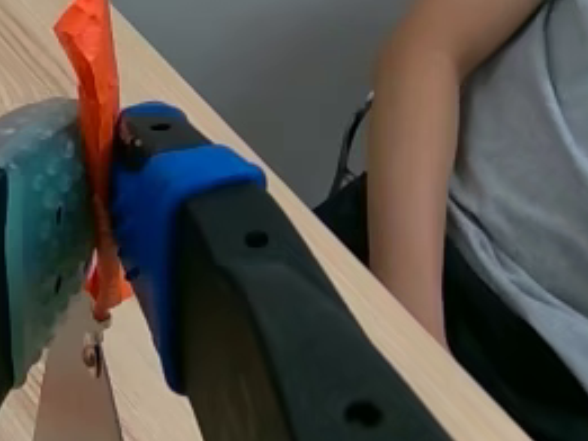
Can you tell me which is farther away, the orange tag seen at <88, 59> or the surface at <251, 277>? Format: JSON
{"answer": "orange tag seen at <88, 59>"}

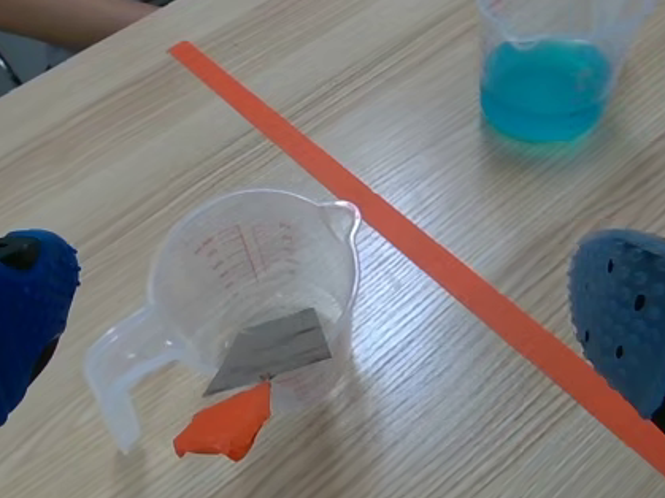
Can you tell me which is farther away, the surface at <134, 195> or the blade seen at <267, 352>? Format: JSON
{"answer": "surface at <134, 195>"}

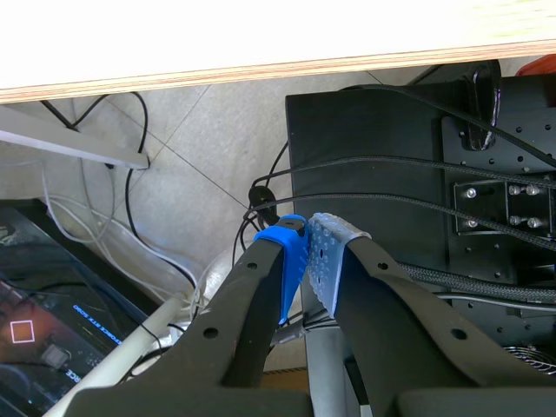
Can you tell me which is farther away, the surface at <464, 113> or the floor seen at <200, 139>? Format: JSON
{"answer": "floor seen at <200, 139>"}

